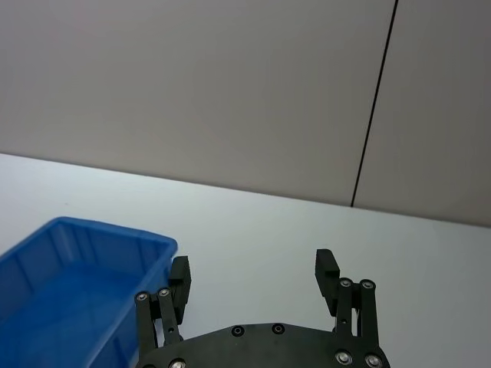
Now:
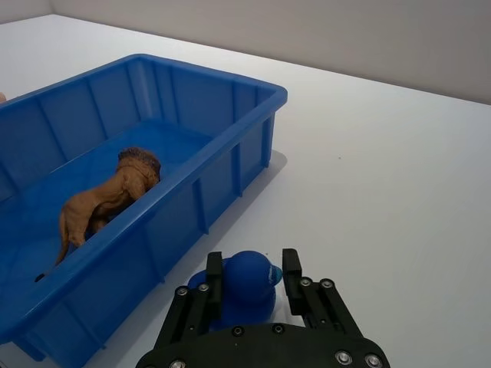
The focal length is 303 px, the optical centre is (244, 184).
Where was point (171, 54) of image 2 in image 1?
[85, 186]
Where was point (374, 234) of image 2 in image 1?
hidden
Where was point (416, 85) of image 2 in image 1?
[281, 193]
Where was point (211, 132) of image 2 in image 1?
[126, 270]
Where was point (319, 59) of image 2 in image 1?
[210, 179]
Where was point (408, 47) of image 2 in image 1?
[269, 170]
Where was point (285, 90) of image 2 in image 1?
[176, 242]
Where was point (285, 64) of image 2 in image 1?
[184, 186]
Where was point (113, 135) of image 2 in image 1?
[39, 288]
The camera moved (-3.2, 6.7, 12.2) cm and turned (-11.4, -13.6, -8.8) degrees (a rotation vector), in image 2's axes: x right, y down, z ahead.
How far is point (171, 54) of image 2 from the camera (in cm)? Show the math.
Match in image 1: (85, 186)
Lens distortion: small
Corrected for the turn = (85, 186) rotated by (11.4, 13.6, 8.8) degrees = (171, 110)
Parallax in y = 110 - 54 = 56 px
Pixels from centre = 110 - 184 = -74 px
Depth = (focal length · move down - pixels from centre · move ahead) / parallax = (303 · 6.7 - (-74) · 12.2) / 56 = (2030.1 - (-902.8)) / 56 = 2932.9 / 56 = 52.4 cm
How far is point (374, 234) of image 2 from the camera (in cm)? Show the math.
Match in image 1: hidden, so can't triangulate
Estimated depth ≈ 23.5 cm
